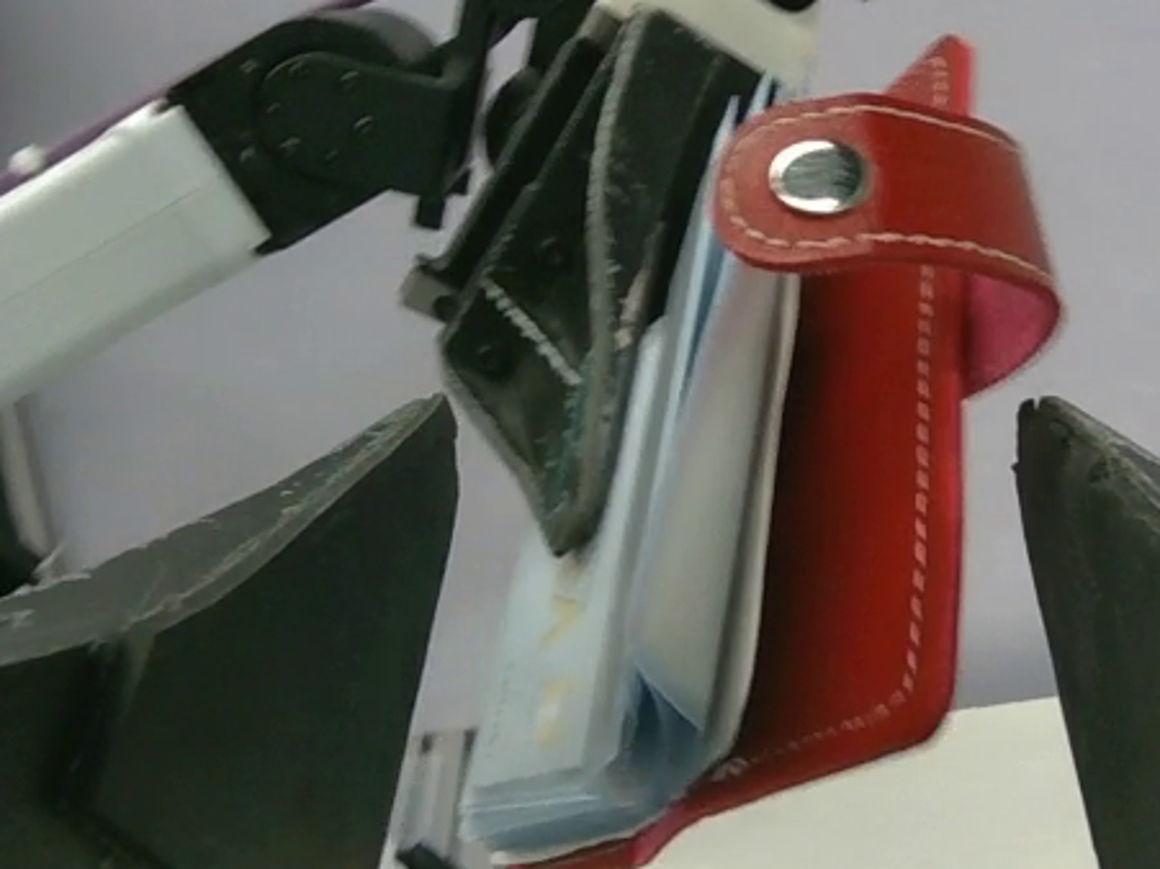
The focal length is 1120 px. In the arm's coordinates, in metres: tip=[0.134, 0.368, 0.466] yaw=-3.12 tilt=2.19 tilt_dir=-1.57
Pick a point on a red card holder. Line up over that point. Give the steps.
Red card holder: at (837, 662)
Where the gripper would land: (739, 597)
Error right in the image ≈ 0.013 m
Error up in the image ≈ -0.014 m
Image right, in the arm's axes = (cos(yaw), sin(yaw)) = (cos(-3.12), sin(-3.12)) = (-1.000, -0.022)
Image up, in the arm's axes = (-sin(yaw), cos(yaw)) = (0.022, -1.000)
Move = error right * image right + error up * image up = 0.013 * (-1.000, -0.022) + (-0.014) * (0.022, -1.000) = (-0.013, 0.014) m
New position = tip + move = (0.134, 0.368) + (-0.013, 0.014) = (0.121, 0.382) m
Distance to move = sqrt((-0.013)^2 + 0.014^2) = 0.019 m
Already lined up (within 0.02 m)? 0.019 < 0.02, so yes
